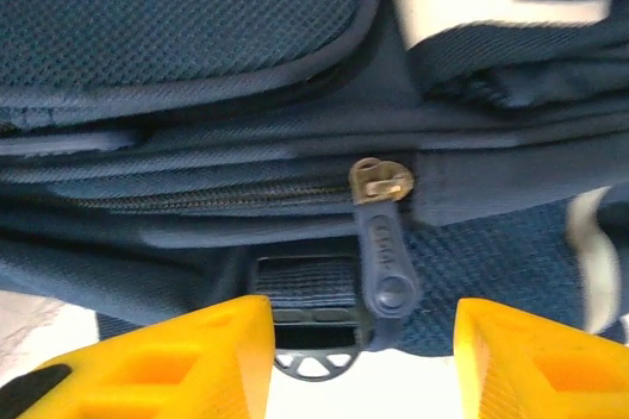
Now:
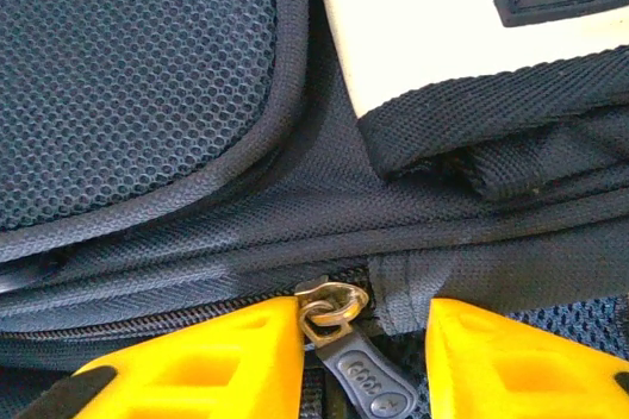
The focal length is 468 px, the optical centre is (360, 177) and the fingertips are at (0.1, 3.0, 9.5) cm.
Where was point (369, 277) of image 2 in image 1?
[412, 168]
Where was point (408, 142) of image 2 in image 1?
[454, 60]
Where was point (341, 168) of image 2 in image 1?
[388, 88]
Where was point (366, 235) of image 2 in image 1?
[410, 135]
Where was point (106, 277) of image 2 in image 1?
[190, 151]
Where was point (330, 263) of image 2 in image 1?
[381, 154]
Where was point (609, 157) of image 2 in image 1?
[581, 93]
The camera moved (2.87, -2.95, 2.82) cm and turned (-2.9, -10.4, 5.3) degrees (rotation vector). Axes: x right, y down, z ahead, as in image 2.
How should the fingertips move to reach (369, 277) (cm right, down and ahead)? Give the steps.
Match in image 1: (412, 168)
Lens distortion: small
With the camera's turn undone = (412, 168) rotated by (2.9, 10.4, -5.3) degrees = (499, 134)
Shift in y = 134 − 277 = -143 px
Pixels from centre = 134 − 177 = -43 px
Depth = (focal length × move down − pixels from centre × move ahead) / shift = (468 × (-2.95) − (-43) × 2.82) / (-143) = (-1380.6 − (-121.26)) / (-143) = -1259.34 / (-143) = 8.8 cm
Right of the camera = (x − centre x) × depth / focal length = (369 − 360) × 8.8 / 468 = 0.2 cm
Down from the camera = (y − centre y) × depth / focal length = (277 − 177) × 8.8 / 468 = 1.9 cm
From the fingertips = (right, down, depth) − fingertips = (0.2, 1.9, 8.8) − (0.1, 3.0, 9.5) = (0.1, -1.1, -0.7) cm
Between the fingers? maybe
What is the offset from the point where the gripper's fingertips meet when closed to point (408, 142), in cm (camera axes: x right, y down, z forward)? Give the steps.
Match in image 1: (454, 60)
Lens distortion: small
With the camera's turn undone = (454, 60) rotated by (2.9, 10.4, -5.3) degrees = (535, 14)
Shift in y = 14 − 142 = -128 px
Pixels from centre = 14 − 177 = -163 px
Depth = (focal length × move down − pixels from centre × move ahead) / shift = (468 × (-2.95) − (-163) × 2.82) / (-128) = (-1380.6 − (-459.66)) / (-128) = -920.94 / (-128) = 7.2 cm
Right of the camera = (x − centre x) × depth / focal length = (408 − 360) × 7.2 / 468 = 0.7 cm
Down from the camera = (y − centre y) × depth / focal length = (142 − 177) × 7.2 / 468 = -0.5 cm
From the fingertips = (right, down, depth) − fingertips = (0.7, -0.5, 7.2) − (0.1, 3.0, 9.5) = (0.6, -3.5, -2.3) cm
Between the fingers? no
